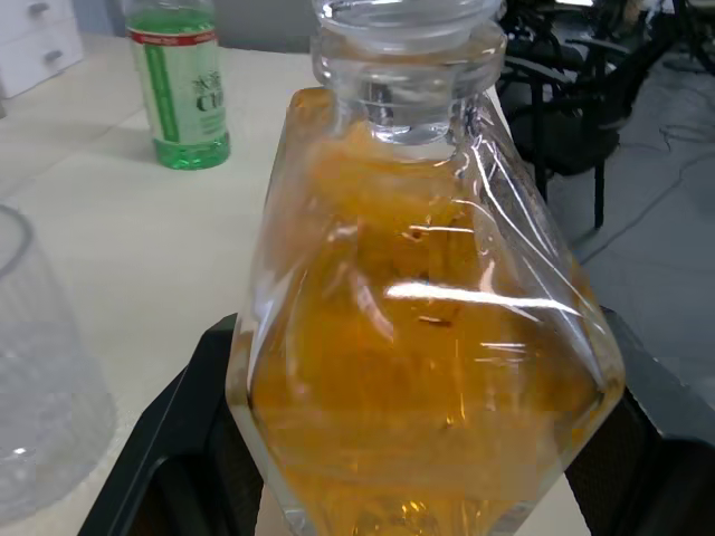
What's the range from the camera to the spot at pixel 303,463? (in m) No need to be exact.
It's 0.06 m away.

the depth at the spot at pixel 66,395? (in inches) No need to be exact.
About 6 in from the camera.

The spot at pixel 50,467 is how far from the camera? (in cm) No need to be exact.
That's 16 cm.

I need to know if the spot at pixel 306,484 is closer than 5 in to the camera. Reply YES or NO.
YES

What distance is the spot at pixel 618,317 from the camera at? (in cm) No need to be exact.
The spot at pixel 618,317 sits about 7 cm away.

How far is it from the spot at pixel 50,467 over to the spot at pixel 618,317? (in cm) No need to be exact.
~18 cm

